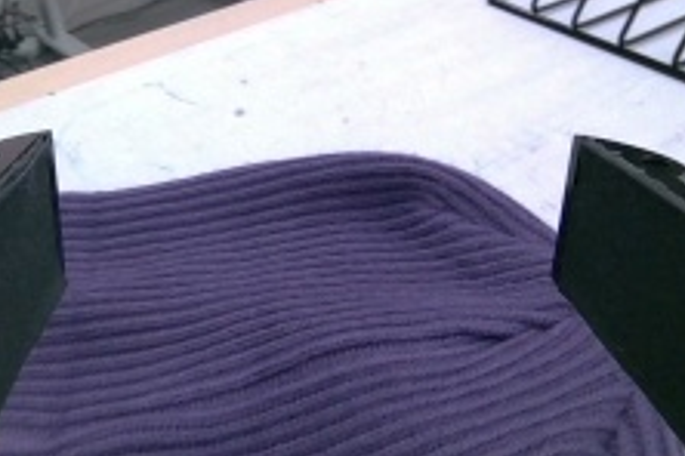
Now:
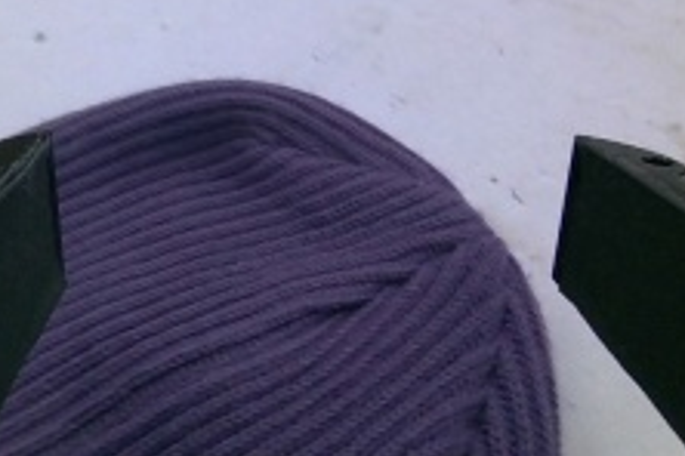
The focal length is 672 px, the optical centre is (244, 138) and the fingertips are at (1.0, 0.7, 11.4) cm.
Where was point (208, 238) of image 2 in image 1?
[376, 271]
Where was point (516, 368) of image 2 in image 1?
[647, 413]
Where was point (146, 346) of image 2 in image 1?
[322, 330]
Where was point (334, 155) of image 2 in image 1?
[492, 226]
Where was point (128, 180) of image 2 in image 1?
[310, 218]
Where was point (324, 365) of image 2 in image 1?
[473, 372]
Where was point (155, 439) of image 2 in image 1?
[327, 397]
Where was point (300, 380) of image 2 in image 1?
[452, 377]
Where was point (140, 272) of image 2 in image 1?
[318, 283]
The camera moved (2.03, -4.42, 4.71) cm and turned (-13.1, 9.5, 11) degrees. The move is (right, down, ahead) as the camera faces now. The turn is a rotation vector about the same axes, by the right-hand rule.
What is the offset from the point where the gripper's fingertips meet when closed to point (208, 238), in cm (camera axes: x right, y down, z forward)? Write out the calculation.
In image 1: (376, 271)
Lens distortion: small
With the camera's turn undone = (376, 271) rotated by (13.1, -9.5, -11) degrees = (270, 99)
Shift in y = 99 − 238 = -139 px
Pixels from centre = 99 − 138 = -39 px
Depth = (focal length × move down − pixels from centre × move ahead) / shift = (672 × (-4.42) − (-39) × 4.71) / (-139) = (-2970.24 − (-183.69)) / (-139) = -2786.55 / (-139) = 20.0 cm
Right of the camera = (x − centre x) × depth / focal length = (208 − 244) × 20.0 / 672 = -1.1 cm
Down from the camera = (y − centre y) × depth / focal length = (238 − 138) × 20.0 / 672 = 3.0 cm
Offset = (right, down, depth) − fingertips = (-1.1, 3.0, 20.0) − (1.0, 0.7, 11.4) = (-2.1, 2.3, 8.6) cm
Would closing now pinch that exact spot? no
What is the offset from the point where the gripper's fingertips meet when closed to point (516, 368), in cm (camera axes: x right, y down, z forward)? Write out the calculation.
In image 1: (647, 413)
Lens distortion: small
With the camera's turn undone = (647, 413) rotated by (13.1, -9.5, -11) degrees = (518, 172)
Shift in y = 172 − 368 = -196 px
Pixels from centre = 172 − 138 = 34 px
Depth = (focal length × move down − pixels from centre × move ahead) / shift = (672 × (-4.42) − 34 × 4.71) / (-196) = (-2970.24 − 160.14) / (-196) = -3130.38 / (-196) = 16.0 cm
Right of the camera = (x − centre x) × depth / focal length = (516 − 244) × 16.0 / 672 = 6.5 cm
Down from the camera = (y − centre y) × depth / focal length = (368 − 138) × 16.0 / 672 = 5.5 cm
Offset = (right, down, depth) − fingertips = (6.5, 5.5, 16.0) − (1.0, 0.7, 11.4) = (5.5, 4.8, 4.6) cm
Would closing now pinch that exact spot? no
